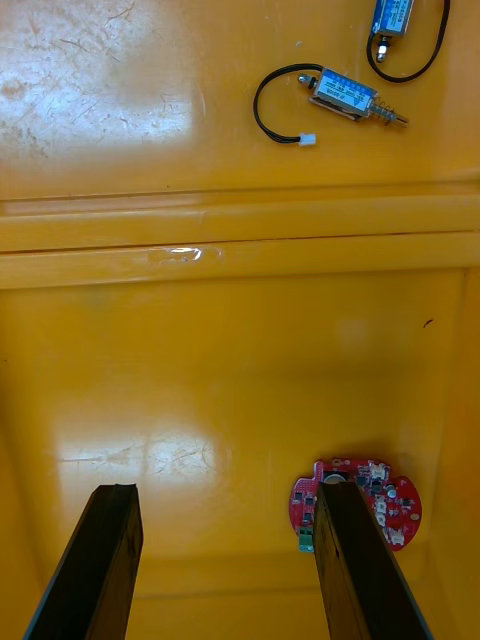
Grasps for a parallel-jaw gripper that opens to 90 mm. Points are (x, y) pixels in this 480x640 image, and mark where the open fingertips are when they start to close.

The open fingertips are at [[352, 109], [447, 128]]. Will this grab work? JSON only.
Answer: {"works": false, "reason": "finger_hits_object"}

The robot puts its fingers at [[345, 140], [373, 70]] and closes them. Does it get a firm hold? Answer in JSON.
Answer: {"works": true}

